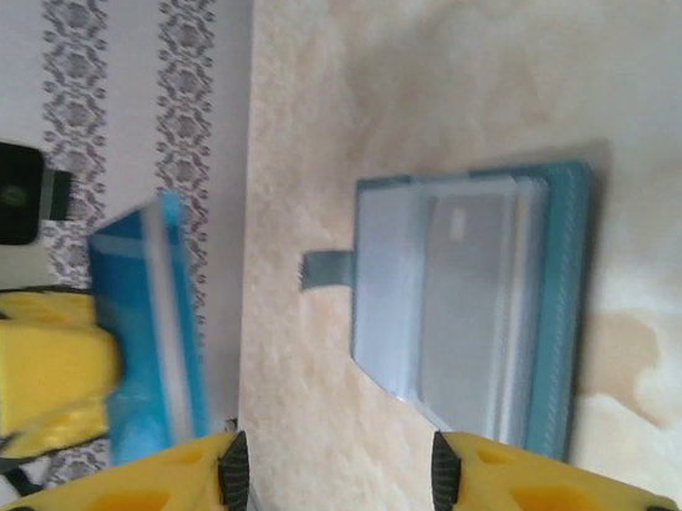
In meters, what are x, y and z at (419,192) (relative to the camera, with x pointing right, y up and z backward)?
(0.033, 0.026, -0.208)

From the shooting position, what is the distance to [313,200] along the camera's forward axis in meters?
0.370

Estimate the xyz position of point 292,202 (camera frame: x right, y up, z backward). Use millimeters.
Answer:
(-42, 45, -423)

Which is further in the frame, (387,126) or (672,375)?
(387,126)

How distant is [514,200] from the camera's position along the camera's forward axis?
0.493 feet

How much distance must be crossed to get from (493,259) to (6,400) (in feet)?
0.502

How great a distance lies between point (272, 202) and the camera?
48.8 cm

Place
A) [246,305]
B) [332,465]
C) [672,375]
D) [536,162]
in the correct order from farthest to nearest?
[246,305], [332,465], [536,162], [672,375]

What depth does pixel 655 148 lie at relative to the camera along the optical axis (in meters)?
0.124

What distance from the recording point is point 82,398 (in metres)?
0.143

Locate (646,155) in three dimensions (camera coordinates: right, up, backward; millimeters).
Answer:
(78, 26, -126)

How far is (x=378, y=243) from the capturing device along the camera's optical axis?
245mm

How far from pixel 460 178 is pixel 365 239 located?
87 mm

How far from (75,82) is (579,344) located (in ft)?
2.188

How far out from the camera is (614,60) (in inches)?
5.34

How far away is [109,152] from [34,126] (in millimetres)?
88

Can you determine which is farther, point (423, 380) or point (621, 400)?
point (423, 380)

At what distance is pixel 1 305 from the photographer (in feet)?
0.523

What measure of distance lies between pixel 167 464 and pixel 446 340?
0.414 feet

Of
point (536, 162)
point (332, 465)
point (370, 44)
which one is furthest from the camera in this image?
point (332, 465)

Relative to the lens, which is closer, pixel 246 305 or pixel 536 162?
pixel 536 162

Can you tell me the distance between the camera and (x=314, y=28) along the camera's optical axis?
37.7 centimetres
